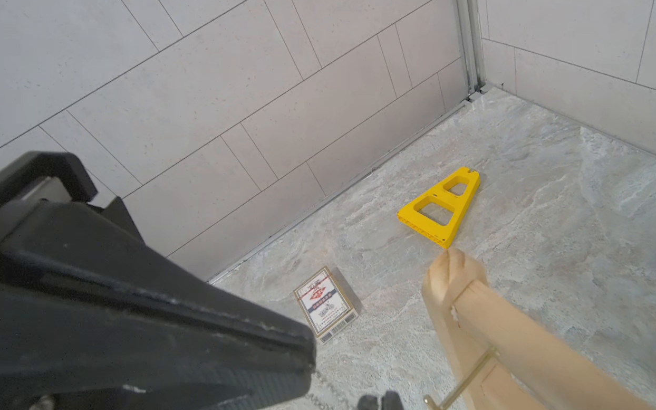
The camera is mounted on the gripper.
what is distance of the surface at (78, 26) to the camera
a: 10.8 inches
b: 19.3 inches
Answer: b
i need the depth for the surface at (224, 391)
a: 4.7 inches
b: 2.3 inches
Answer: a
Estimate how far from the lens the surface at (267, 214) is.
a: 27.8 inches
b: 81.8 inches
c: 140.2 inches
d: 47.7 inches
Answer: a
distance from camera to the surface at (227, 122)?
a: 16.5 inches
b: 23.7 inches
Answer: b
